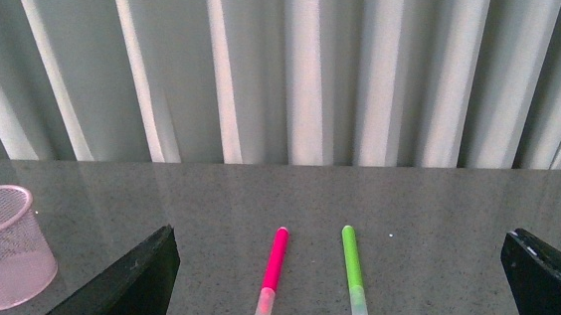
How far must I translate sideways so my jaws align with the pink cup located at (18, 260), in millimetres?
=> 291 mm to the left
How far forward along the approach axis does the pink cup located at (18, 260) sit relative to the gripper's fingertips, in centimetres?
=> approximately 20.8 cm
